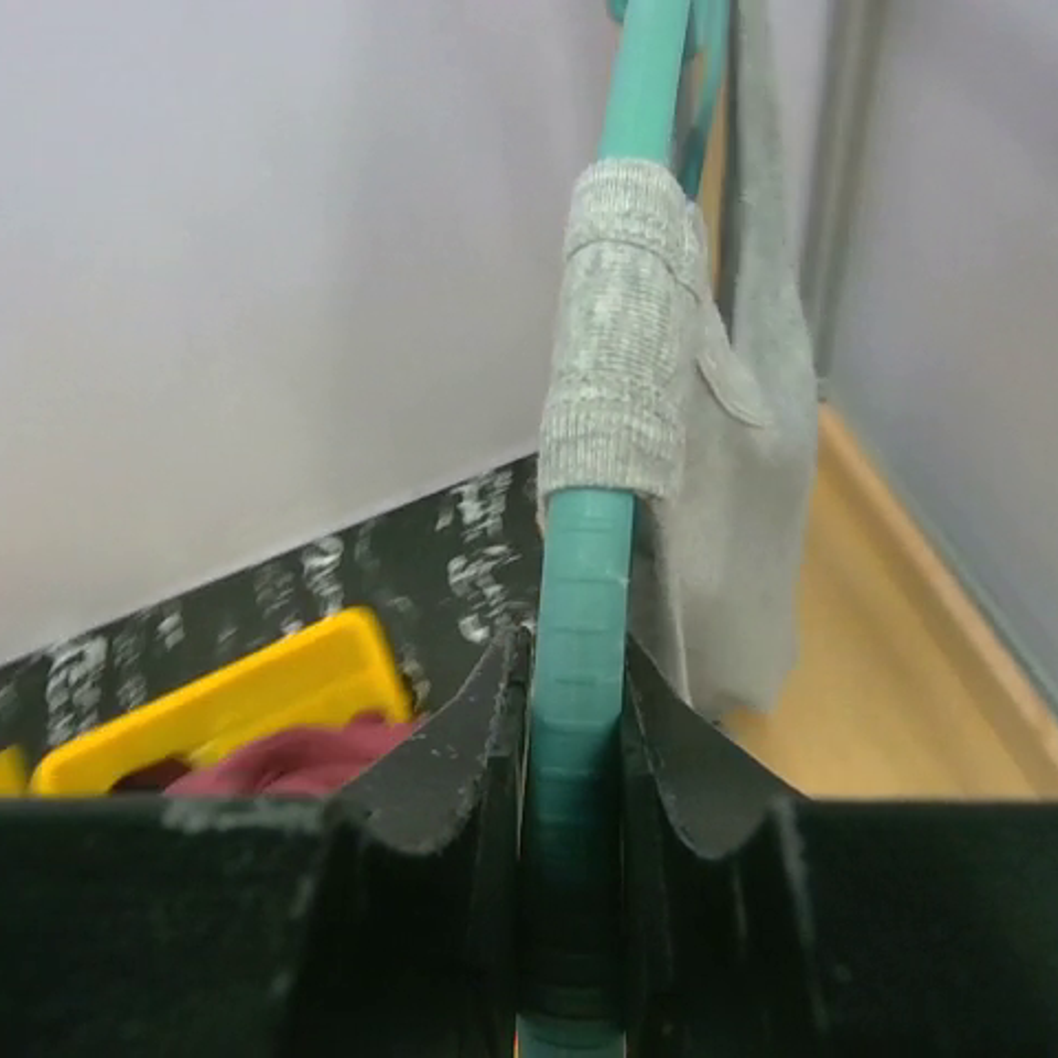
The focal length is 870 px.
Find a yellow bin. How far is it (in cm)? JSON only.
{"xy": [329, 673], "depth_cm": 63.7}
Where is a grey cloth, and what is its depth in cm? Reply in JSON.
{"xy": [675, 413], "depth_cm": 12.0}
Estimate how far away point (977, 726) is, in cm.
56.7
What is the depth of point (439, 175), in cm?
51.4
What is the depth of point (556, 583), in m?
0.108
